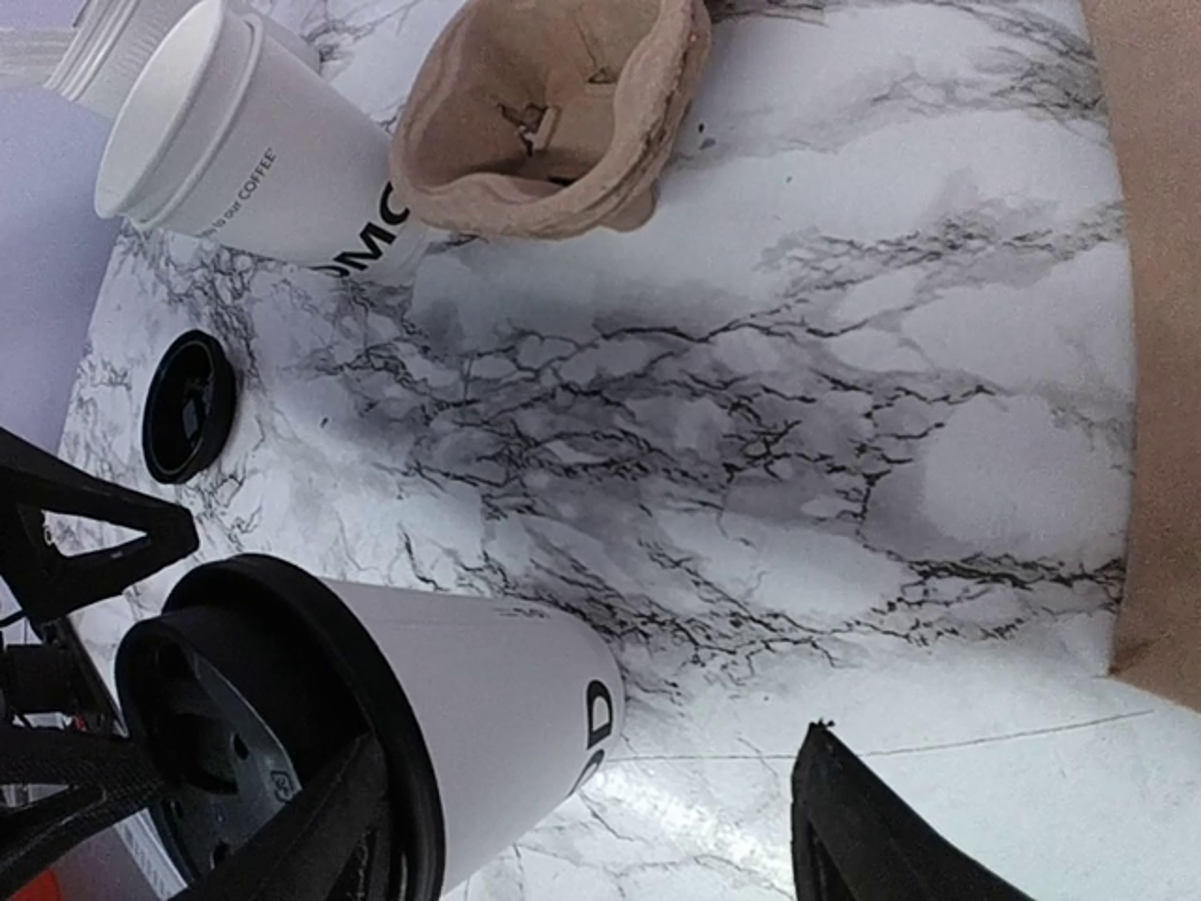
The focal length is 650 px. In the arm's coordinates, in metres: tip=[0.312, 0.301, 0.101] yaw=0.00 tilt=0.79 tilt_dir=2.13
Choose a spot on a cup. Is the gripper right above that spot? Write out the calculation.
Cup: at (235, 149)
Spot straight below the gripper: (743, 678)
Offset right in the image ≈ -0.121 m
Offset up in the image ≈ 0.161 m
Image right, in the arm's axes = (cos(yaw), sin(yaw)) = (cos(0.00), sin(0.00)) = (1.000, 0.000)
Image up, in the arm's axes = (-sin(yaw), cos(yaw)) = (0.000, 1.000)
Move = offset right × image right + offset up × image up = -0.121 × (1.000, 0.000) + 0.161 × (0.000, 1.000) = (-0.121, 0.161) m
Goal = tip + move = (0.312, 0.301) + (-0.121, 0.161) = (0.191, 0.462) m
Length of the move = √((-0.121)² + 0.161²) = 0.201 m
Lined up (within 0.02 m)? 0.201 ≥ 0.02, so no
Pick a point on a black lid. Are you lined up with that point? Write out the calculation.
Black lid: at (194, 389)
Spot straight below the gripper: (743, 678)
Offset right in the image ≈ -0.318 m
Offset up in the image ≈ 0.136 m
Image right, in the arm's axes = (cos(yaw), sin(yaw)) = (cos(0.00), sin(0.00)) = (1.000, 0.000)
Image up, in the arm's axes = (-sin(yaw), cos(yaw)) = (0.000, 1.000)
Move = offset right × image right + offset up × image up = -0.318 × (1.000, 0.000) + 0.136 × (0.000, 1.000) = (-0.318, 0.136) m
Goal = tip + move = (0.312, 0.301) + (-0.318, 0.136) = (-0.006, 0.437) m
Length of the move = √((-0.318)² + 0.136²) = 0.346 m
Lined up (within 0.02 m)? 0.346 ≥ 0.02, so no
